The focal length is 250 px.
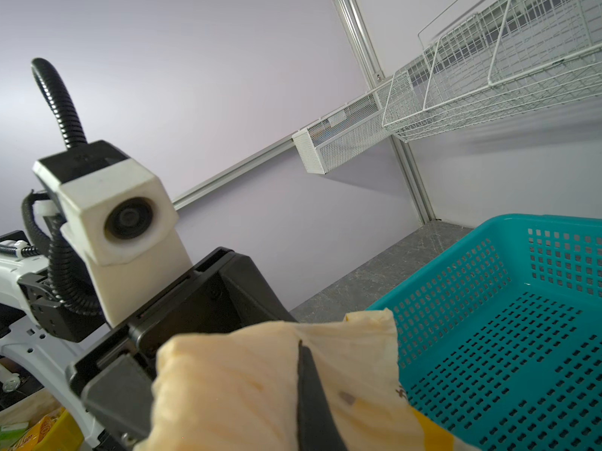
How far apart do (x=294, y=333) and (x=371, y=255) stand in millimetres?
721

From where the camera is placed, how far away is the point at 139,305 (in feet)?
0.443

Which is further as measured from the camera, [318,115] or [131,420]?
[318,115]

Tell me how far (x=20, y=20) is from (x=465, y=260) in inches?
38.27

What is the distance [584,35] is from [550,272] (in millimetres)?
297

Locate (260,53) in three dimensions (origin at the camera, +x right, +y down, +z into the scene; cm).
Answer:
(-10.3, -41.0, 62.5)

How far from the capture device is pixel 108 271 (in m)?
0.117

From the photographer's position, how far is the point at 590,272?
34.5 cm

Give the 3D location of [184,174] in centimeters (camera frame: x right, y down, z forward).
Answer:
(-29.4, -12.1, 62.3)

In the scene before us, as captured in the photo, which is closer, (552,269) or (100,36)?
(552,269)

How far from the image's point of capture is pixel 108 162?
0.102 m

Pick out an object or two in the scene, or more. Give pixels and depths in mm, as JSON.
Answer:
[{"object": "teal perforated basket", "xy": [534, 332], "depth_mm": 357}]

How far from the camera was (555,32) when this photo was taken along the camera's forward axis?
1.126 feet

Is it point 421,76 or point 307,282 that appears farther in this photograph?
point 307,282

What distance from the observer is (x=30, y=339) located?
13.36 inches

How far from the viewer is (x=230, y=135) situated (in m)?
0.636

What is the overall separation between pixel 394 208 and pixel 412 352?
463 mm

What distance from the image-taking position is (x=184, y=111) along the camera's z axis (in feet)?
1.975
